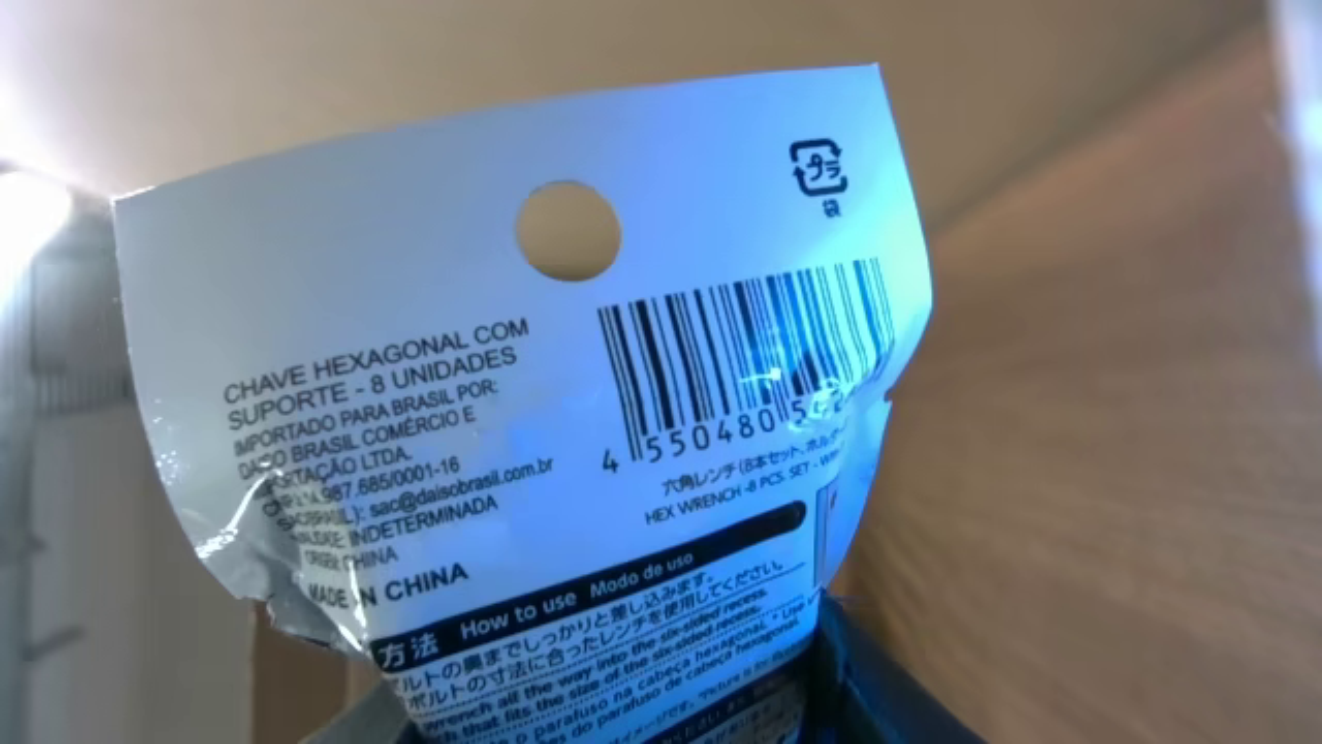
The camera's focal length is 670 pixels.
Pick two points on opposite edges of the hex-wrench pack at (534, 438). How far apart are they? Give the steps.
Actual size: about 7.4 cm
Endpoints: (163, 482), (886, 397)
Apparent size = sqrt((886 - 163)^2 + (482 - 397)^2) = 728 px
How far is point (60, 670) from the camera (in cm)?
179.6
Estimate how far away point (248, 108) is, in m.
0.383
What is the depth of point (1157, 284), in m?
0.228
